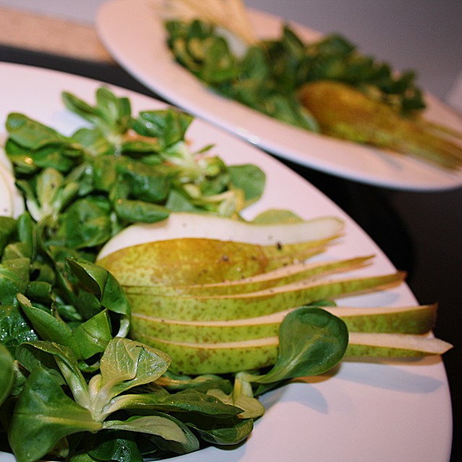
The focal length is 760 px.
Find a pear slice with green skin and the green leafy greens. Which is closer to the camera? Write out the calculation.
Pear slice with green skin: pixel (269, 351), depth ~ 22.8 cm
Green leafy greens: pixel (286, 69), depth ~ 43.1 cm
Depths: 22.8 < 43.1
Closer: pear slice with green skin
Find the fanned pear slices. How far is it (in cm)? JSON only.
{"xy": [250, 291], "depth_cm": 24.1}
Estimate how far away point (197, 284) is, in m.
0.236
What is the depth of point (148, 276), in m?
0.234
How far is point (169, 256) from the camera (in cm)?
23.6
